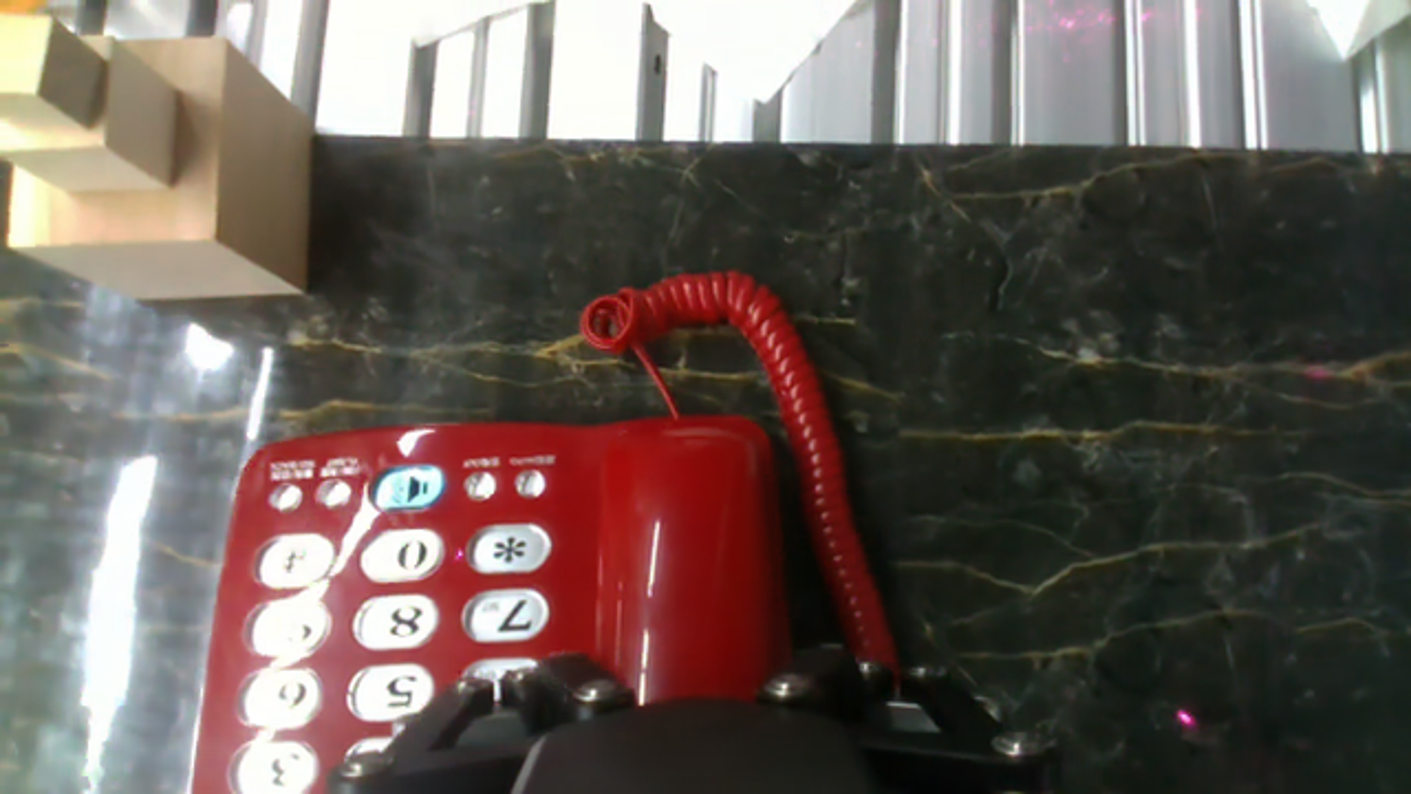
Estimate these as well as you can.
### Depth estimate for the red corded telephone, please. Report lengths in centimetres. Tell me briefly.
I'd estimate 27.6 centimetres.

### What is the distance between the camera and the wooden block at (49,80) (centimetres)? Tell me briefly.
It's roughly 22.8 centimetres from the lens.

